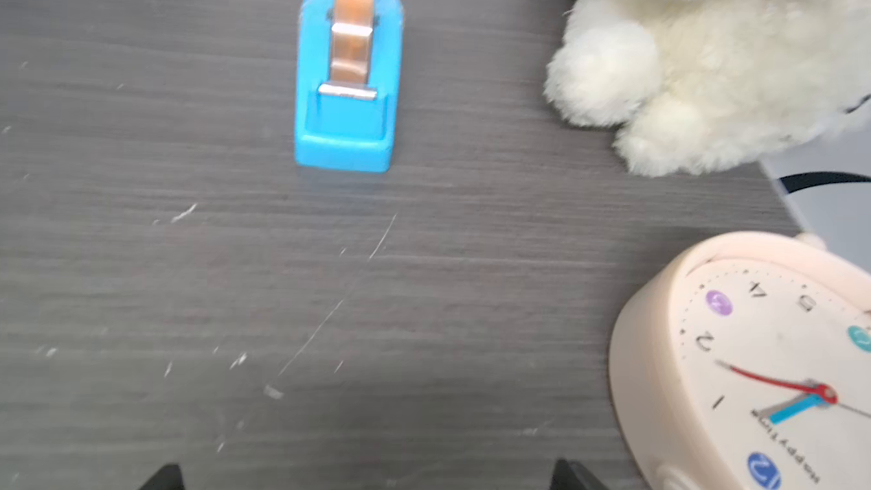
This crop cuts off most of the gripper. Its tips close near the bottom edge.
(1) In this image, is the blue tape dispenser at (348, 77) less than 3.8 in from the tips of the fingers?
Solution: No
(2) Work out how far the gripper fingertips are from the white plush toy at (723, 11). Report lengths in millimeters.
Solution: 242 mm
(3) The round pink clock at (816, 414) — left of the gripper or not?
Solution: No
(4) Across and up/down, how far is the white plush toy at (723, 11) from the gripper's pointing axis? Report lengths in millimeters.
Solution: Right by 158 mm / up by 84 mm
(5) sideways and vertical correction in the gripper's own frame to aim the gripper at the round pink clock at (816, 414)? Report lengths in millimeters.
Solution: Right by 148 mm / down by 30 mm
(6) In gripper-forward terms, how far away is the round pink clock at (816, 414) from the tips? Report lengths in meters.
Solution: 0.046 m
